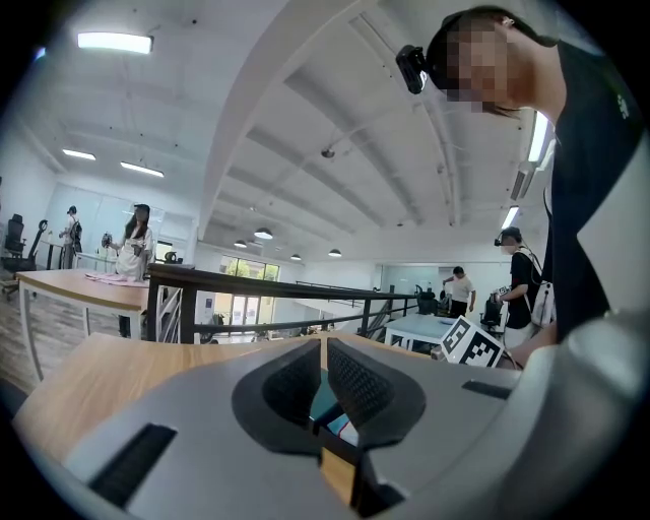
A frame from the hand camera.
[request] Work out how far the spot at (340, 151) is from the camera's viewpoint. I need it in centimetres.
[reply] It's 281.4 cm away.
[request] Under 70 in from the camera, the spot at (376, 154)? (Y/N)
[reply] N
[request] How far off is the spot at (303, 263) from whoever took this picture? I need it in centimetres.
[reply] It's about 839.7 cm away.
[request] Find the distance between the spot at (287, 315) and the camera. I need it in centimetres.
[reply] Depth: 785.9 cm.
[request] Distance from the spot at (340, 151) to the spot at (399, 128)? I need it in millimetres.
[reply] ~1257 mm
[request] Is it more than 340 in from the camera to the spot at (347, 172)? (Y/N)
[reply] N
